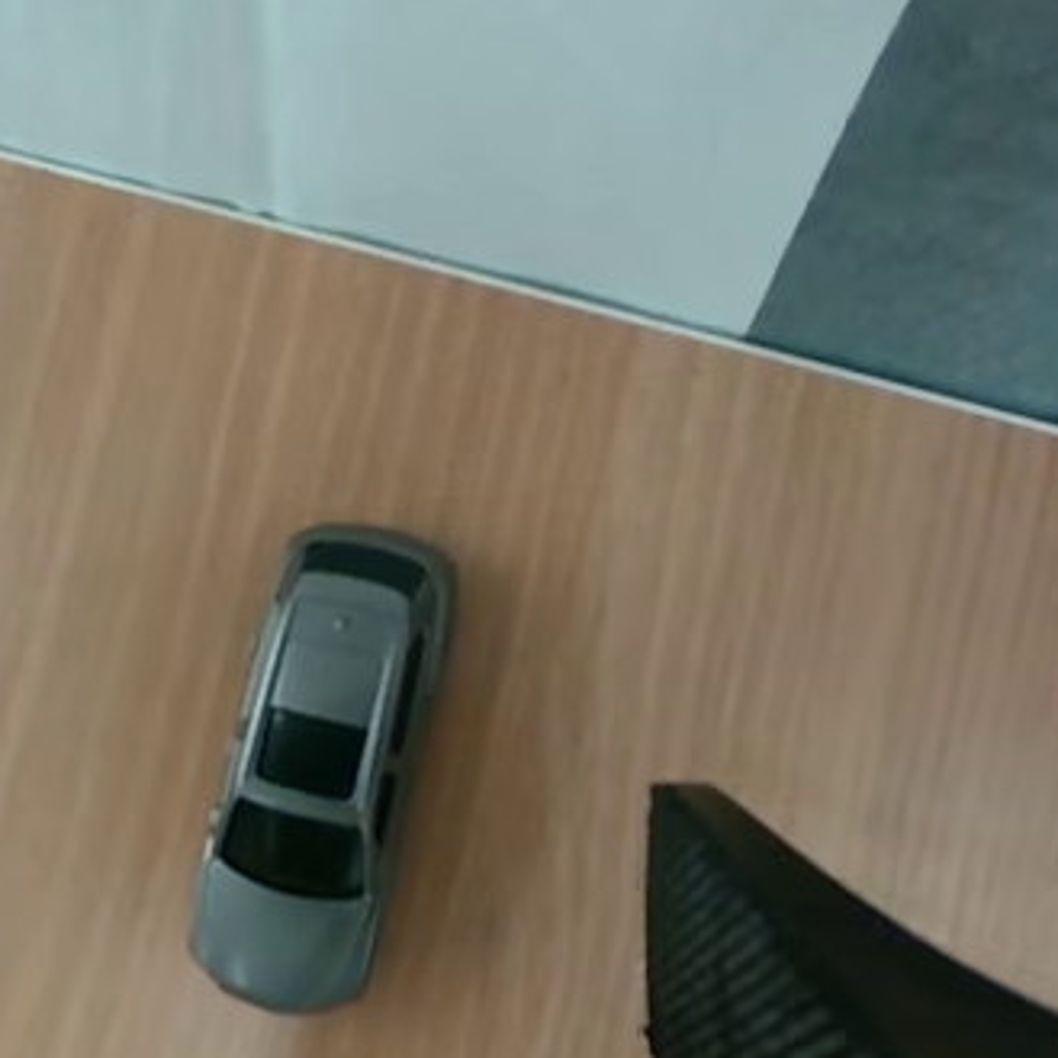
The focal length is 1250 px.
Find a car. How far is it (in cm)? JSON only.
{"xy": [300, 840], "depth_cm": 16.4}
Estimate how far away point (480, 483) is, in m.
0.188
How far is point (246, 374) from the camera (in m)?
0.191
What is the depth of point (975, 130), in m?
0.141
